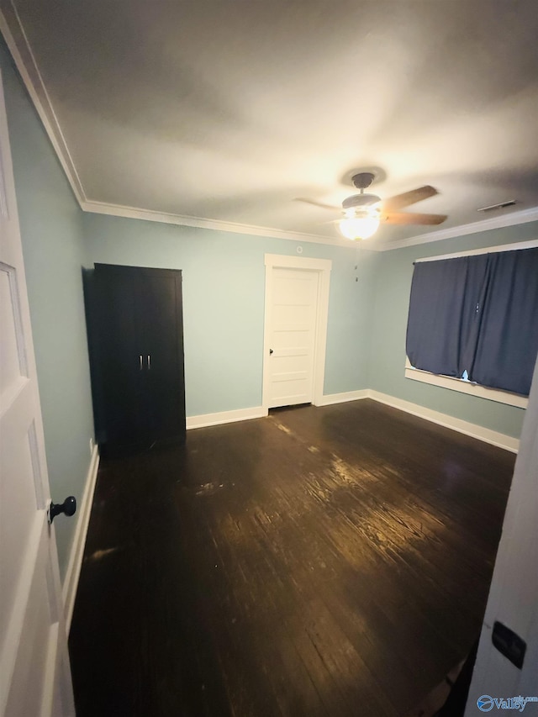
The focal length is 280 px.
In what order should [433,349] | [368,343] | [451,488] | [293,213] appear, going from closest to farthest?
1. [451,488]
2. [293,213]
3. [433,349]
4. [368,343]

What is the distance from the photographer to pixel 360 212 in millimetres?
2111

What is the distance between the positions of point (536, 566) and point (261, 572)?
5.08ft

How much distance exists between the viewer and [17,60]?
115 centimetres

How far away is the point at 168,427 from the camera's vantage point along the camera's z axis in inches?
121

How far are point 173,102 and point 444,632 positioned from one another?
2.91 m

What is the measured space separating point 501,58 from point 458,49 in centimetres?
19

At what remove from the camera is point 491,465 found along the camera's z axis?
2.90 meters

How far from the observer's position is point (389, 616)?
145 cm

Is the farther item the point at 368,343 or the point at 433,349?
the point at 368,343

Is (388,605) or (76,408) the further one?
(76,408)

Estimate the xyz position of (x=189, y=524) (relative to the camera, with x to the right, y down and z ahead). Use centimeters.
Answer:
(-56, 118, 202)

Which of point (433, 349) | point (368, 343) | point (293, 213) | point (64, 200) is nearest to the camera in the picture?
point (64, 200)

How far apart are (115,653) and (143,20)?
8.29 ft

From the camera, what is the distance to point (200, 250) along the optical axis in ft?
10.9

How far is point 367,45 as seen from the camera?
42.7 inches

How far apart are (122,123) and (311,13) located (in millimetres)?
1139

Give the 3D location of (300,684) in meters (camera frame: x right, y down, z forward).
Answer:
(0.13, 1.35, 1.18)

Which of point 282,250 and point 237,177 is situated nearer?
point 237,177

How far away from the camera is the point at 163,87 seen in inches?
51.8

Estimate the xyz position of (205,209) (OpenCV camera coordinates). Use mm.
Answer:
(-654, -1534, 2934)

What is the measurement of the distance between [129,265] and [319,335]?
268 cm

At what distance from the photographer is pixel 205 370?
3.58m
